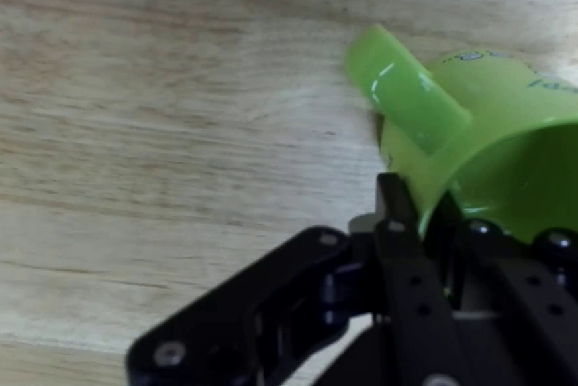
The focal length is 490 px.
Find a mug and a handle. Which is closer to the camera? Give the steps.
Mug: pixel (526, 169), depth ~ 21.5 cm
Handle: pixel (388, 73), depth ~ 14.8 cm
Comparison: 14.8 < 21.5
Closer to the camera: handle
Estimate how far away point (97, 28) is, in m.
0.212
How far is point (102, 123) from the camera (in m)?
0.229
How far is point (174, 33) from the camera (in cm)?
21.3
